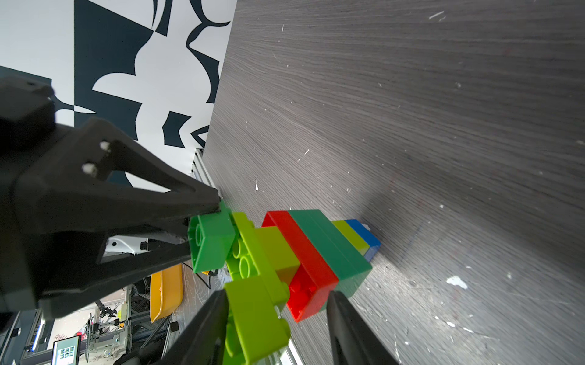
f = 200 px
**Checking: how far is the point at x=153, y=46 from my camera right now? Answer in a sentence.**
The camera is 20.2 in from the point at x=153, y=46.

**Depth of the point at x=271, y=190 from the viewer? Tell me briefly.**
Estimated at 12.9 in.

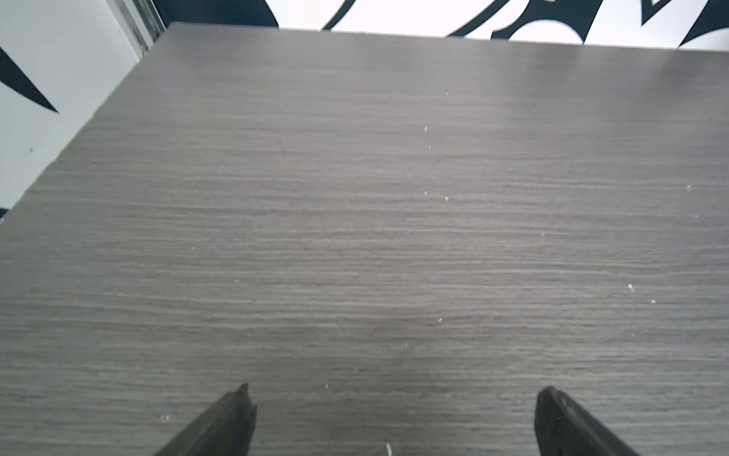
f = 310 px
**Checking: how far is the point at x=37, y=349 from my camera right now? Answer in a sentence.**
The camera is 6.5 in from the point at x=37, y=349.

**Depth of the point at x=573, y=428 from the viewer? Tell me briefly.**
Estimated at 2.8 in.

